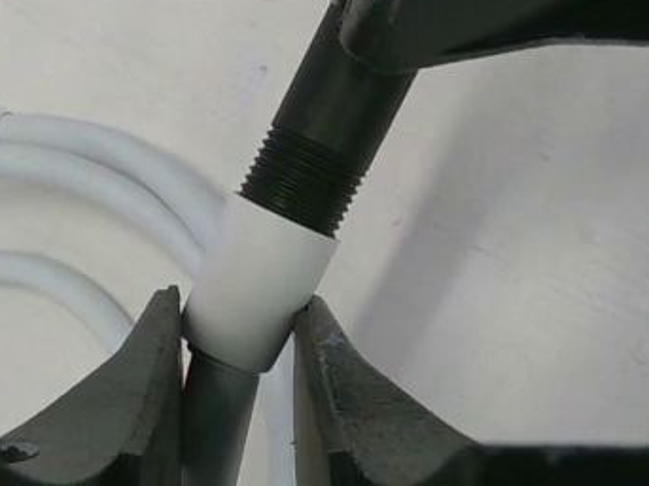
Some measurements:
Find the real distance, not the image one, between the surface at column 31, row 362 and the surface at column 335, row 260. Looks like 14.1 cm.
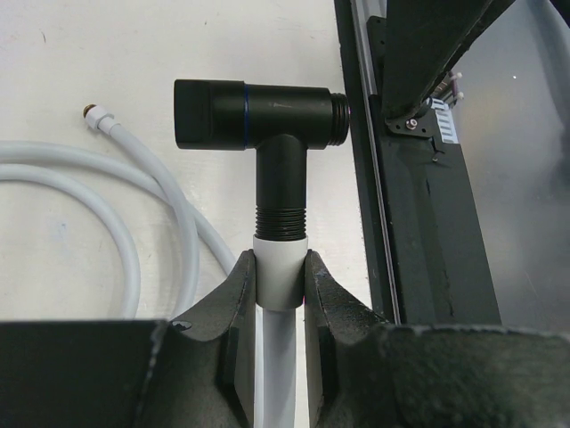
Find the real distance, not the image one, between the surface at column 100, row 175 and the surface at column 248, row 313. Looks like 30.9 cm.
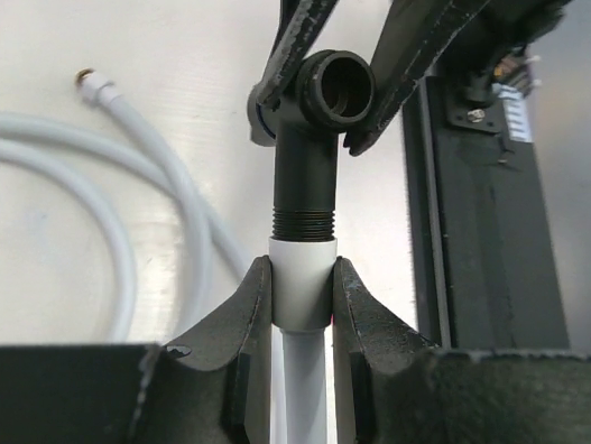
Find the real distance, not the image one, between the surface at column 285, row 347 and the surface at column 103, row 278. Looks like 22.1 cm.
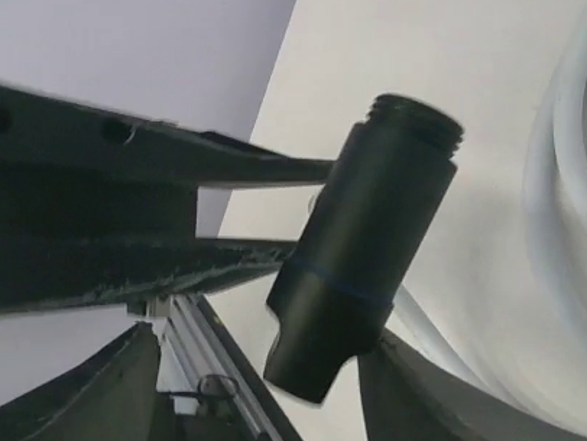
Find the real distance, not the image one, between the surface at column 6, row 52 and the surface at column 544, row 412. Looks like 65.9 cm.
